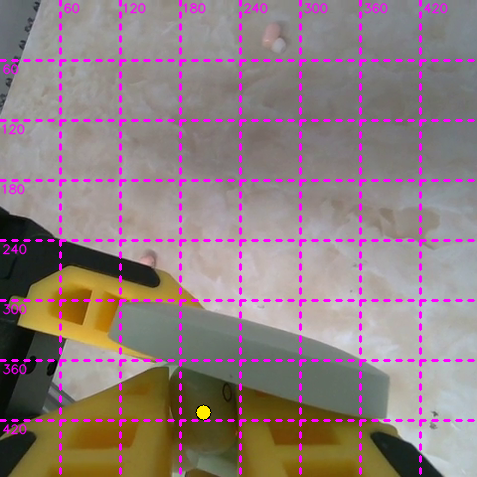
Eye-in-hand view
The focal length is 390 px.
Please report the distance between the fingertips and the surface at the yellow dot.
14 mm
